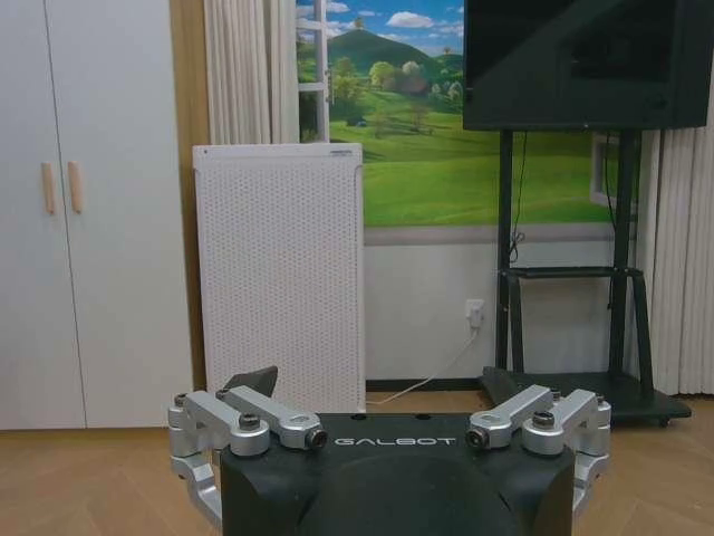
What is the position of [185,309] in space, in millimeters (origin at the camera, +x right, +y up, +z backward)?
(-609, -122, -1547)

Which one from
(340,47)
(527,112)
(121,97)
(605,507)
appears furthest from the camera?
(340,47)

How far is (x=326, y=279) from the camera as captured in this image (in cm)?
150.4

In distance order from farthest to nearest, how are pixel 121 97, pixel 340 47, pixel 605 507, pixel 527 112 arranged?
pixel 340 47, pixel 527 112, pixel 121 97, pixel 605 507

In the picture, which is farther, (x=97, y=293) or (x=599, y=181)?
(x=599, y=181)

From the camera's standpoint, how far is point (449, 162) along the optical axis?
6.451 feet

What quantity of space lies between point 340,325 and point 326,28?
4.251 ft

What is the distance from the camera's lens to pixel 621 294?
1.92 meters

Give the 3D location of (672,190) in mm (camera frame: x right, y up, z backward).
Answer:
(1312, 356, -1832)

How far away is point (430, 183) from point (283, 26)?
88.8 centimetres

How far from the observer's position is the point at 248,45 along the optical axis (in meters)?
1.75

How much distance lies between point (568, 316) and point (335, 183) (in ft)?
4.32

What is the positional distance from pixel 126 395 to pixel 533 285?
1.76 m

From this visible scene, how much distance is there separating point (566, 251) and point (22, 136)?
7.191 feet

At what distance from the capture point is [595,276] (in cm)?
173.6

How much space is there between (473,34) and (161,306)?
4.984ft

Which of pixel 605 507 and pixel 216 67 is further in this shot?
pixel 216 67

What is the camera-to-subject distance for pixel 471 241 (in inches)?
79.35

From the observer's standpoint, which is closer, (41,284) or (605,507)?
(605,507)

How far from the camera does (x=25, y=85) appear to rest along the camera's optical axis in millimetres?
1464

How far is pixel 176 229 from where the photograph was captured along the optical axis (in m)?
1.51

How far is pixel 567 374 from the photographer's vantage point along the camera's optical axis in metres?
2.03

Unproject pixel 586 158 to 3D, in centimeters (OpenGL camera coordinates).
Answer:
(101.6, 52.4, -195.9)
